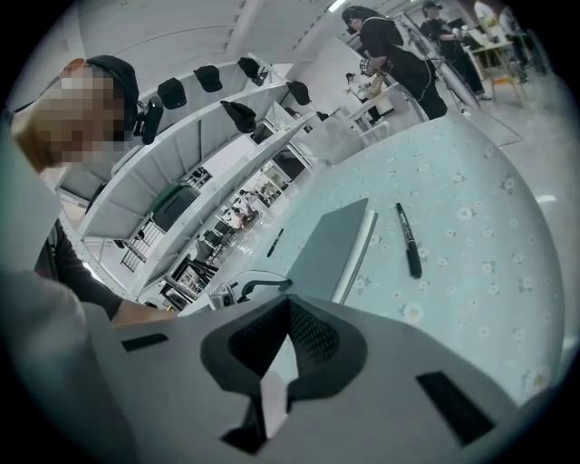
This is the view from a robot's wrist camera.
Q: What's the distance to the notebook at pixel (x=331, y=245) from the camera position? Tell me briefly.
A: About 0.9 ft.
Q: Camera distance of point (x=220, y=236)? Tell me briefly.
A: Approximately 16.1 ft.
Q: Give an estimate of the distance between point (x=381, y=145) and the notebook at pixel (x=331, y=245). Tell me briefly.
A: That's roughly 1.4 ft.
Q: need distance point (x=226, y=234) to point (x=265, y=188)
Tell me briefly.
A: Somewhere around 7.7 ft.
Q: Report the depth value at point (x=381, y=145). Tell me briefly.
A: I'd say 1.3 ft.
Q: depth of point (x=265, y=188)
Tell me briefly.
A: About 13.6 ft.
